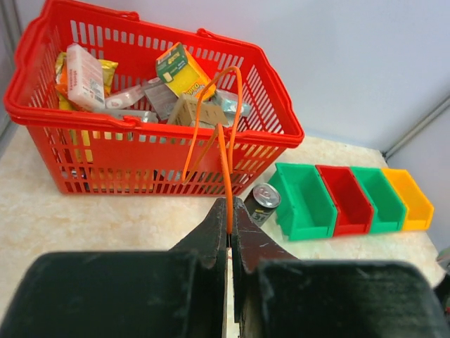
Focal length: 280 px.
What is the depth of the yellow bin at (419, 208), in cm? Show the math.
Actual size ≈ 18.4 cm
Opposite edges: (401, 169), (421, 229)
Size in the image = √((421 - 401)² + (229 - 169)²) = 63 px
Distance = focal length · actual size / size in the image = 280 · 18.4 / 63 = 81.8 cm
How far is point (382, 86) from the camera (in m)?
0.823
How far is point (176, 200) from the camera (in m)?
0.603
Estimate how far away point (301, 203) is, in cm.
71.7
